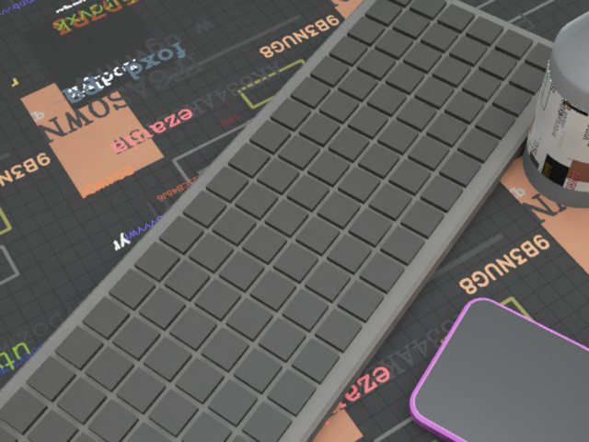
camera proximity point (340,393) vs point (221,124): point (340,393)
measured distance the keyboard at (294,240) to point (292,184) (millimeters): 35
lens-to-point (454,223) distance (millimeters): 482
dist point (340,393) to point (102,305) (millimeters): 121
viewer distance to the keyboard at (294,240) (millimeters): 479
